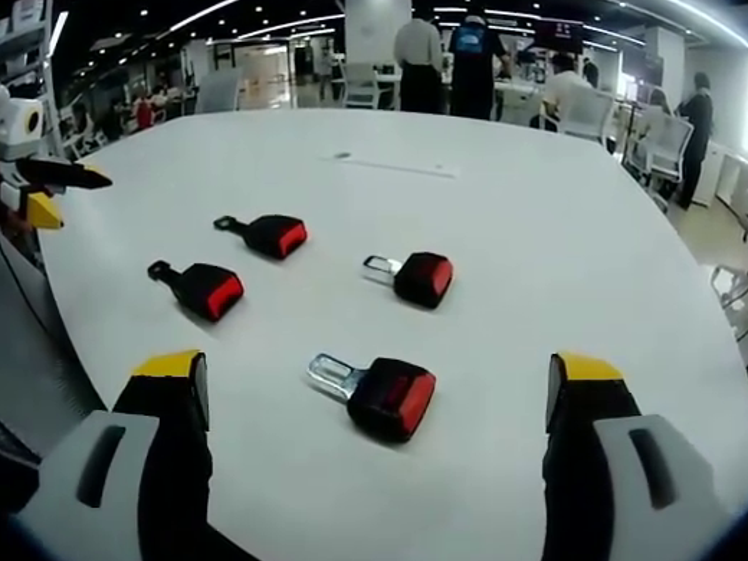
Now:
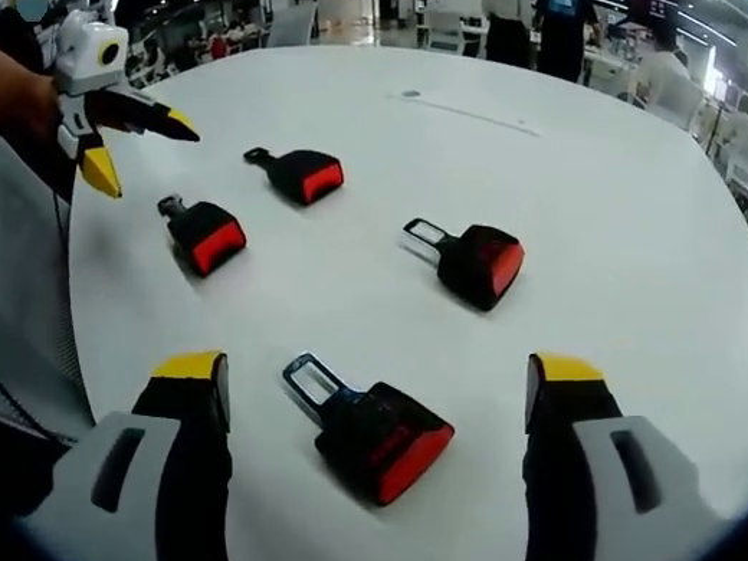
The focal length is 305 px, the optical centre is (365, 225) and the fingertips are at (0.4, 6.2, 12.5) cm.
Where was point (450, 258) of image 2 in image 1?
[401, 278]
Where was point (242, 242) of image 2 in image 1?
[241, 292]
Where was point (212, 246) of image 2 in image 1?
[220, 297]
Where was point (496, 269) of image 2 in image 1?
[435, 279]
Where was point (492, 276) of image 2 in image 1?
[433, 284]
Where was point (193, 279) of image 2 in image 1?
[205, 326]
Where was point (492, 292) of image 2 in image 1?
[435, 295]
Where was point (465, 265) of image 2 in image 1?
[413, 280]
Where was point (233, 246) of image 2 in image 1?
[235, 296]
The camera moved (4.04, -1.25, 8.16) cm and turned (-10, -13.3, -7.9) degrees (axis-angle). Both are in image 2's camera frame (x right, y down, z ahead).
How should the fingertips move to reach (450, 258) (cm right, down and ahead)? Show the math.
Same point in image 1: (401, 278)
Lens distortion: small
With the camera's turn undone = (401, 278) rotated by (10, 13.3, 7.9) degrees = (470, 235)
Disparity in y = 235 - 258 = -23 px
Pixels from centre = 235 - 225 = 10 px
Depth = (focal length * move down - pixels from centre * move ahead) / disparity = (305 * (-1.25) - 10 * 8.16) / (-23) = (-381.25 - 81.6) / (-23) = -462.85 / (-23) = 20.1 cm
Right of the camera ~ 5.8 cm
Down from the camera ~ 2.2 cm
From the fingertips = (right, down, depth) - fingertips = (5.8, 2.2, 20.1) - (0.4, 6.2, 12.5) = (5.4, -4.0, 7.6) cm
Would closing now pinch that exact spot? no
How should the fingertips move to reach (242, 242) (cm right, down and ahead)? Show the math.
Same point in image 1: (241, 292)
Lens distortion: small
With the camera's turn undone = (241, 292) rotated by (10, 13.3, 7.9) degrees = (315, 224)
Disparity in x = 315 - 242 = 73 px
Pixels from centre = 315 - 365 = -50 px
Depth = (focal length * move right - pixels from centre * move ahead) / disparity = (305 * 4.04 - (-50) * 8.16) / 73 = (1232.2 - (-408)) / 73 = 1640.2 / 73 = 22.5 cm
Right of the camera ~ -9.6 cm
Down from the camera ~ 1.3 cm
From the fingertips = (right, down, depth) - fingertips = (-9.6, 1.3, 22.5) - (0.4, 6.2, 12.5) = (-10.0, -4.9, 10.0) cm
Would closing now pinch that exact spot? no
